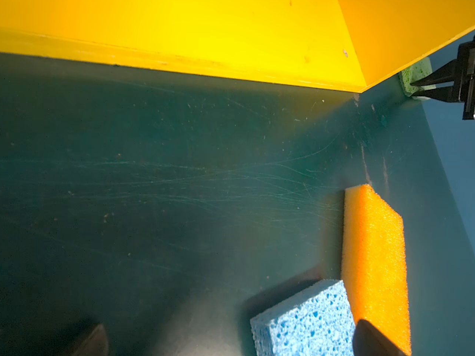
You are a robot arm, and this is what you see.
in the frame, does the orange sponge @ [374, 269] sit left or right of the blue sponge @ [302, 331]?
Right
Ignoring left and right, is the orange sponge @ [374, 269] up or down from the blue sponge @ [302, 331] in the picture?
Up
